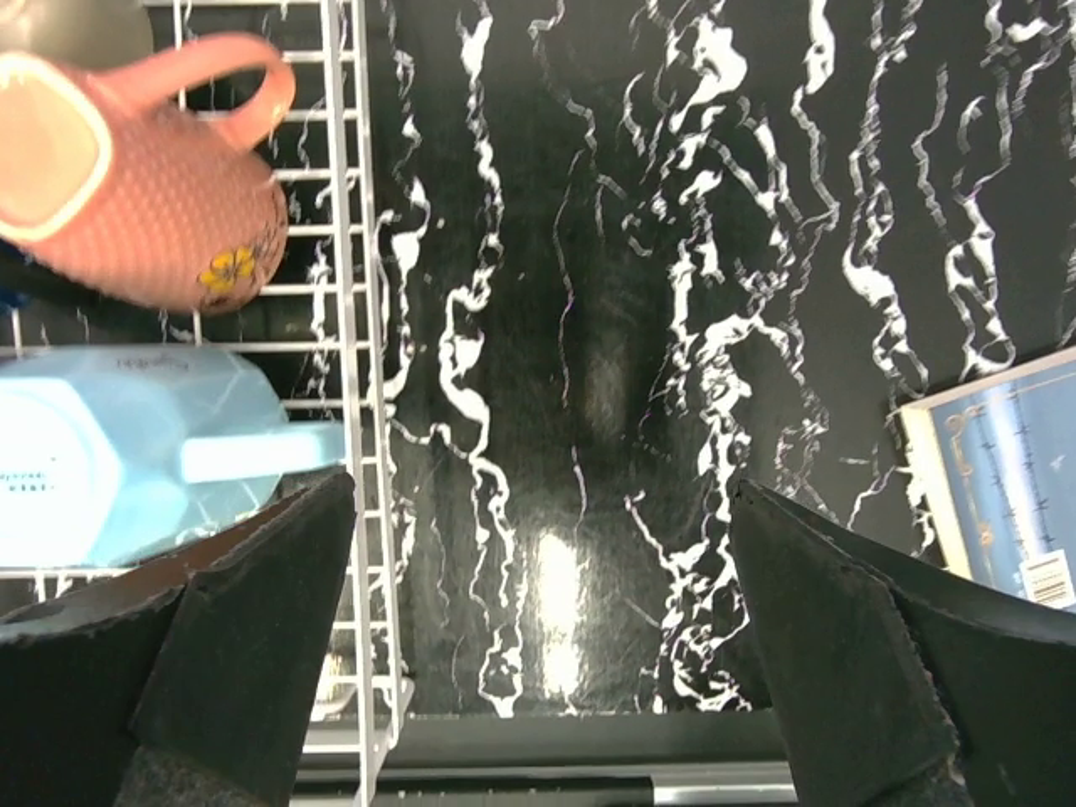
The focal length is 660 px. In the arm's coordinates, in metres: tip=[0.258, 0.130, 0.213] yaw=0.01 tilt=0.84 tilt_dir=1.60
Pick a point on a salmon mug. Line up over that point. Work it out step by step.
Salmon mug: at (152, 202)
Spot straight below the gripper: (551, 436)
Gap right in the picture ≈ -0.129 m
Gap up in the picture ≈ 0.088 m
Picture right, in the arm's axes = (cos(yaw), sin(yaw)) = (cos(0.01), sin(0.01)) = (1.000, 0.010)
Picture up, in the arm's axes = (-sin(yaw), cos(yaw)) = (-0.010, 1.000)
Move = gap right · picture right + gap up · picture up = -0.129 · (1.000, 0.010) + 0.088 · (-0.010, 1.000) = (-0.130, 0.087) m
Target = tip + move = (0.258, 0.130) + (-0.130, 0.087) = (0.128, 0.217) m
Distance to move = √((-0.130)² + 0.087²) = 0.156 m
Lined up to begin with (within 0.02 m)? 0.156 ≥ 0.02, so no
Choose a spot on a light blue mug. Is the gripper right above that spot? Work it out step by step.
Light blue mug: at (140, 449)
Spot straight below the gripper: (551, 436)
Gap right in the picture ≈ -0.128 m
Gap up in the picture ≈ 0.007 m
Picture right, in the arm's axes = (cos(yaw), sin(yaw)) = (cos(0.01), sin(0.01)) = (1.000, 0.010)
Picture up, in the arm's axes = (-sin(yaw), cos(yaw)) = (-0.010, 1.000)
Move = gap right · picture right + gap up · picture up = -0.128 · (1.000, 0.010) + 0.007 · (-0.010, 1.000) = (-0.128, 0.006) m
Target = tip + move = (0.258, 0.130) + (-0.128, 0.006) = (0.130, 0.136) m
Distance to move = √((-0.128)² + 0.006²) = 0.128 m
Lined up (within 0.02 m)? 0.128 ≥ 0.02, so no
